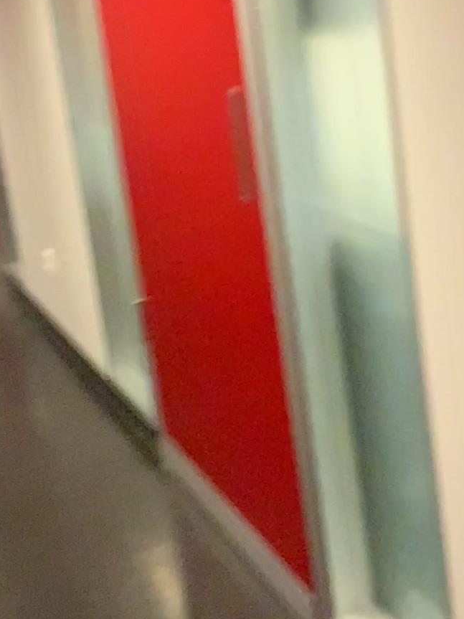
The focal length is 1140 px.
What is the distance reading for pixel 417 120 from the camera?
1.61 m

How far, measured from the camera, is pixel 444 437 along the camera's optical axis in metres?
1.75

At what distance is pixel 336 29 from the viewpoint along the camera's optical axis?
1.95 m

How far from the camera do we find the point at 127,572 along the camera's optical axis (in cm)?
274

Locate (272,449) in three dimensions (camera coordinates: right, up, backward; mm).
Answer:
(86, -298, -2530)

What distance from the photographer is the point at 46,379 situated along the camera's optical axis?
4033 millimetres

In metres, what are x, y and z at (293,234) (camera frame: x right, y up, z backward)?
(0.11, 0.14, -2.12)

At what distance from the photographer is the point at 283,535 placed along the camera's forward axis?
8.56 ft

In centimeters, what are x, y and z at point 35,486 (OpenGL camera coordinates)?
(-54, -49, -322)

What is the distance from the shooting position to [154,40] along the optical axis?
103 inches

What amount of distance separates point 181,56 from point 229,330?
0.62 m

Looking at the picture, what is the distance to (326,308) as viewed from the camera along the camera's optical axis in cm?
216

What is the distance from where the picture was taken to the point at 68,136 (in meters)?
3.76
